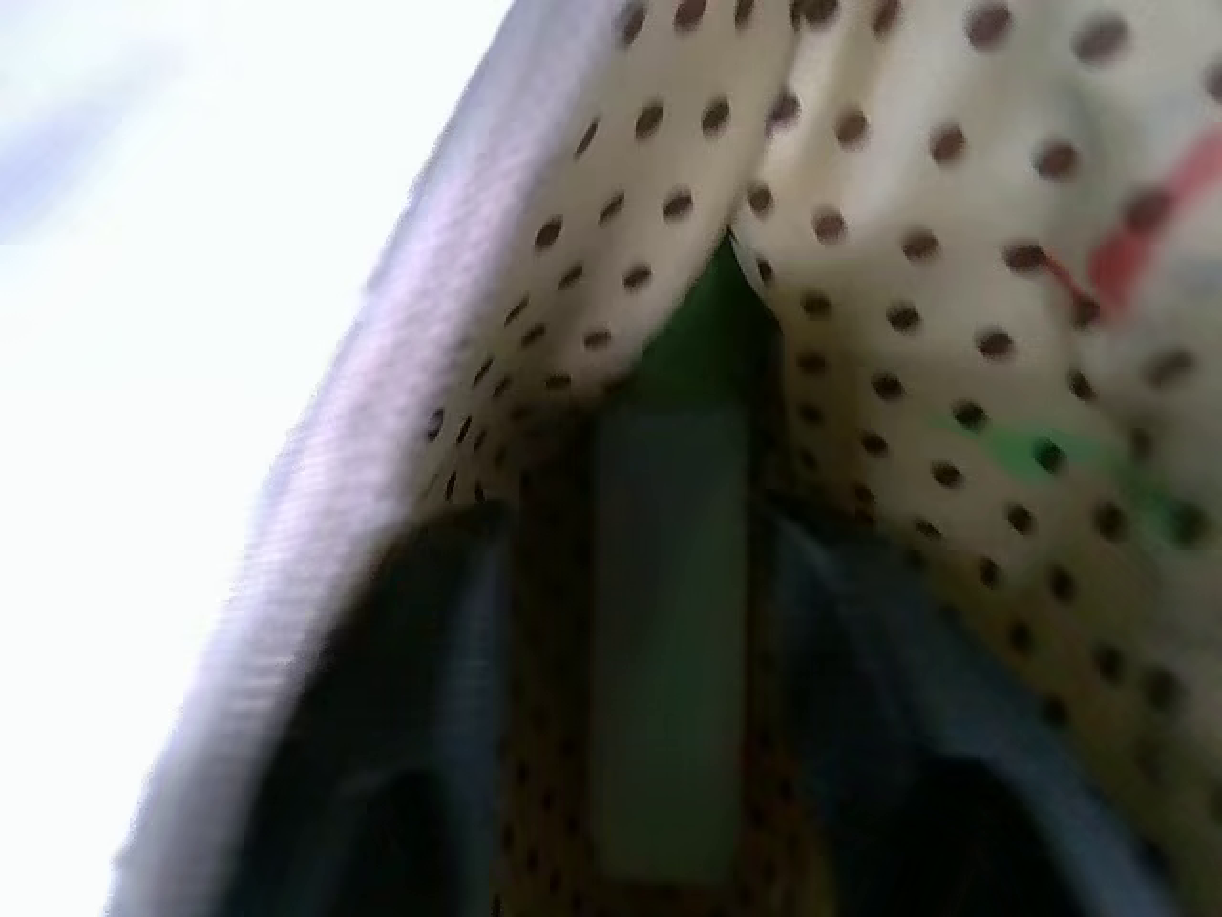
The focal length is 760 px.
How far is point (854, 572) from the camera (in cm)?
7.5
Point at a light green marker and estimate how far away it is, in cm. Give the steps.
Location: (669, 688)
Edge pixels: (594, 561), (747, 569)
Size in pixels = sqrt((747 - 594)^2 + (569 - 561)^2) = 153 px
Physical size: about 2.0 cm
Distance = focal length * physical size / size in pixels = 760 * 2.0 / 153 = 9.9 cm
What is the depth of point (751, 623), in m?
0.101
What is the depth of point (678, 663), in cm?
10.2
